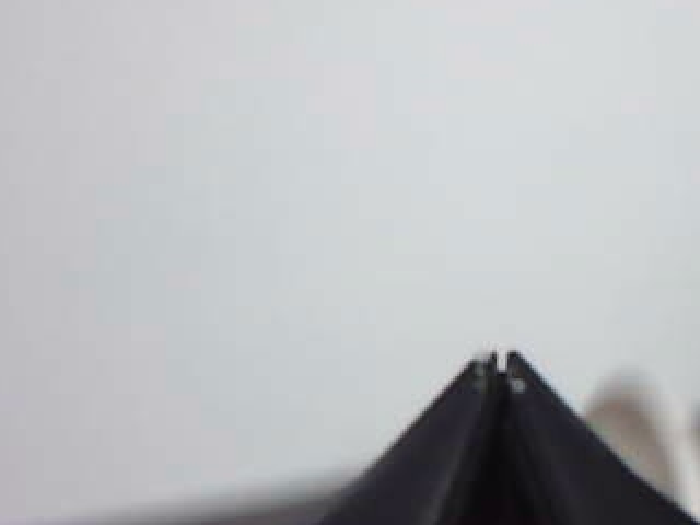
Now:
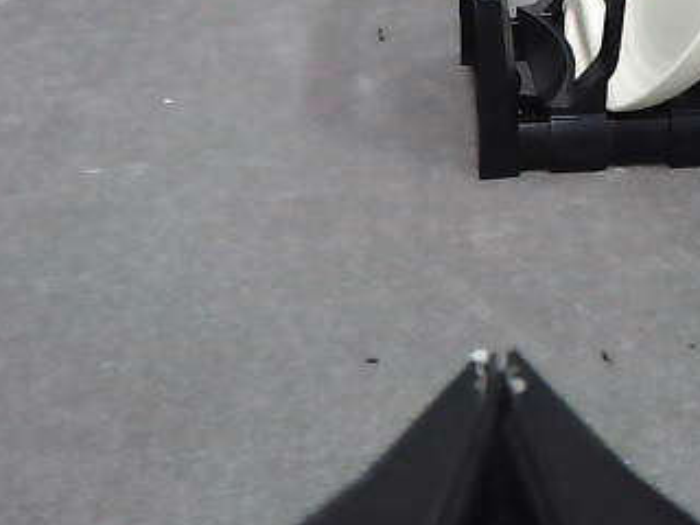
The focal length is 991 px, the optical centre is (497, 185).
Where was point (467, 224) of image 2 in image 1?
out of view
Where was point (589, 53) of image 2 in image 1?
out of view
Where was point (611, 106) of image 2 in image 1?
out of view
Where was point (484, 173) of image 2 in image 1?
out of view
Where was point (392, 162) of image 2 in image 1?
out of view
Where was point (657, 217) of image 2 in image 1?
out of view
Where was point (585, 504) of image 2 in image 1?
on the gripper
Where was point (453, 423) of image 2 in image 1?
on the gripper
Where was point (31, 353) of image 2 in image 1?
out of view
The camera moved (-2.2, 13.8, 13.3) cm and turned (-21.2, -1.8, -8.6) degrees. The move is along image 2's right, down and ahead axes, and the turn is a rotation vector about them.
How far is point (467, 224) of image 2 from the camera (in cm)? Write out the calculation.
In image 1: out of view, so can't triangulate
Depth by eye ≈ 37.2 cm
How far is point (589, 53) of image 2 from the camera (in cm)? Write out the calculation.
In image 1: out of view, so can't triangulate
Depth by eye ≈ 43.4 cm
